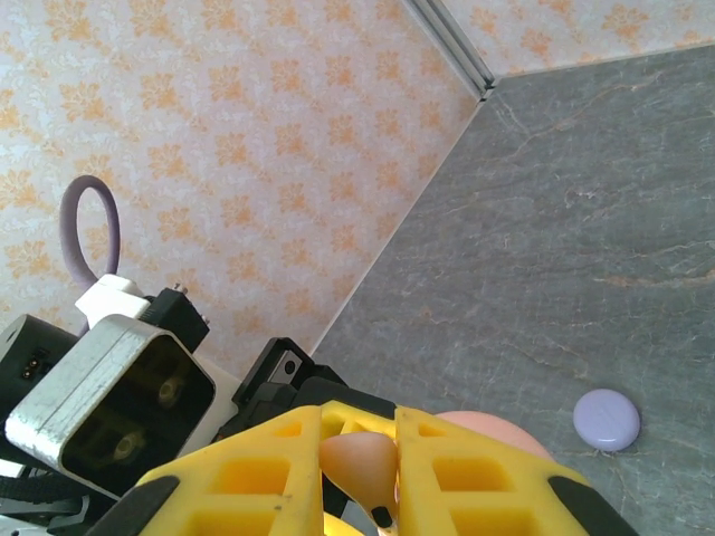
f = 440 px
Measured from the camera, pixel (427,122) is 32.5 inches away.
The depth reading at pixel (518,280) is 20.1 inches.
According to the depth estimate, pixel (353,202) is 31.3 inches from the camera.
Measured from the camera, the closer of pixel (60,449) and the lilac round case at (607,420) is pixel (60,449).
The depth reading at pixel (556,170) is 22.1 inches.
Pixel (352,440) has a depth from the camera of 3.6 inches.
